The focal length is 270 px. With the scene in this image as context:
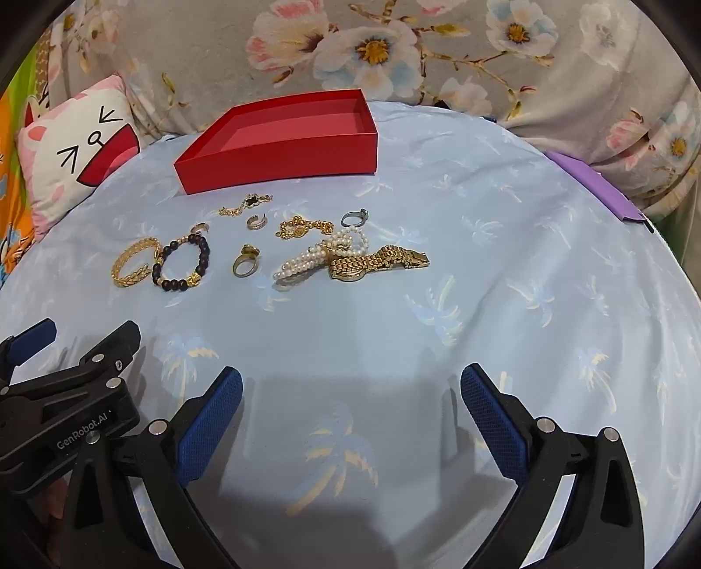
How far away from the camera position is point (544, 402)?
11.5 cm

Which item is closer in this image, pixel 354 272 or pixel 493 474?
pixel 493 474

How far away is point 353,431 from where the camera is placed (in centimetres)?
11.5

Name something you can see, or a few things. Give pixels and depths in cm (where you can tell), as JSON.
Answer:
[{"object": "cat-face cushion", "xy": [75, 153]}, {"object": "purple strip", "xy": [600, 188]}, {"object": "black bead bracelet", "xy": [182, 263]}, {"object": "red open box", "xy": [281, 169], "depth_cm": 27.2}, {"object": "gold watch", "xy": [377, 263], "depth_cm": 18.1}, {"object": "pearl strand", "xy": [316, 256]}]

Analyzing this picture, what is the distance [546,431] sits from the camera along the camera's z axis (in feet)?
0.19

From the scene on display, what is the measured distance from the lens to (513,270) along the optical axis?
18.1cm

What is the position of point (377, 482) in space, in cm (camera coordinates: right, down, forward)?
(1.1, 8.3, 9.8)

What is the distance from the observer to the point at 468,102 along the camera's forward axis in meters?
0.45

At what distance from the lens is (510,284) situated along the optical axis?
0.17 m

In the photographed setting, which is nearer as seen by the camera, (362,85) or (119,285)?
(119,285)

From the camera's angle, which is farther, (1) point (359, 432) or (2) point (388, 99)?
(2) point (388, 99)

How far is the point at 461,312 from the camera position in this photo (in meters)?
0.16

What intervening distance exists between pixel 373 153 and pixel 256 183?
13.7cm

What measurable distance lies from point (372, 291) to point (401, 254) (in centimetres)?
3.6

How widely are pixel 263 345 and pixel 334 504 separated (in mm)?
93

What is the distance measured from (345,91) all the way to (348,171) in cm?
24.2

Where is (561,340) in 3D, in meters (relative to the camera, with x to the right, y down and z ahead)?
(0.142, 0.031, 0.141)

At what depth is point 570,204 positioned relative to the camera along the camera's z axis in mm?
277
